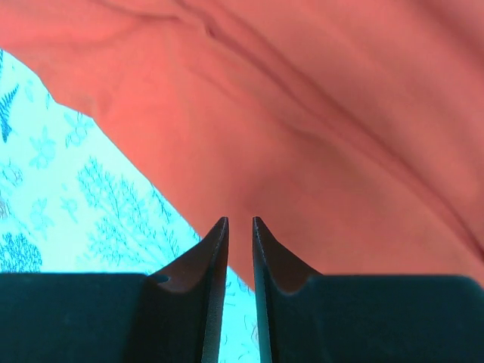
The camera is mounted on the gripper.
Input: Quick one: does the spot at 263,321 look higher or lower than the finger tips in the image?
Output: lower
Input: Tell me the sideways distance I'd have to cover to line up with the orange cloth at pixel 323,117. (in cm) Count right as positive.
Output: +4.4
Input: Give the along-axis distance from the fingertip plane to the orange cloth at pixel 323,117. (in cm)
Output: 4.6
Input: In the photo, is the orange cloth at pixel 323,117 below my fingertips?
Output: no
